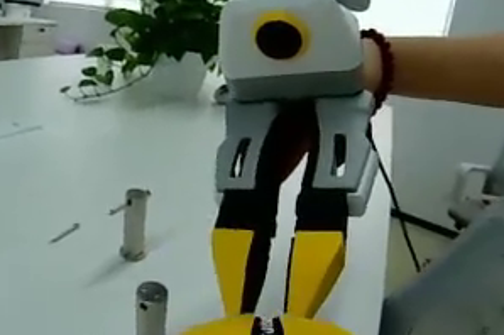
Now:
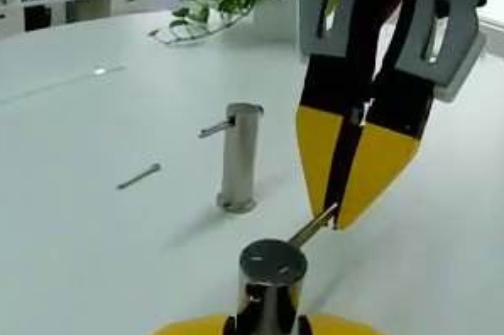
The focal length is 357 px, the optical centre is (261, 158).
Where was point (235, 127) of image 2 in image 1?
[132, 207]
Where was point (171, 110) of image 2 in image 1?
[82, 175]
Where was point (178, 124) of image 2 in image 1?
[88, 189]
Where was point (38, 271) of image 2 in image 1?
[6, 301]
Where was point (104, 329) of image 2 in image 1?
out of view
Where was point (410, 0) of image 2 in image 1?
moved
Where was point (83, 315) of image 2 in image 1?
[42, 328]
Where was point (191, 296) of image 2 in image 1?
[107, 315]
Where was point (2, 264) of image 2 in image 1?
out of view
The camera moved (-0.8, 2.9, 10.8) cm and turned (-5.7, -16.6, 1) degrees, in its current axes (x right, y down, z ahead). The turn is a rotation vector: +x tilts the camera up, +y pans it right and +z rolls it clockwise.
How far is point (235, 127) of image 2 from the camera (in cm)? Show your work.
In image 1: (132, 207)
Lens distortion: too large to triangulate
Estimated depth ≈ 19.7 cm
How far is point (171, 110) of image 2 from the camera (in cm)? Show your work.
In image 1: (82, 175)
Lens distortion: too large to triangulate
Estimated depth ≈ 35.8 cm
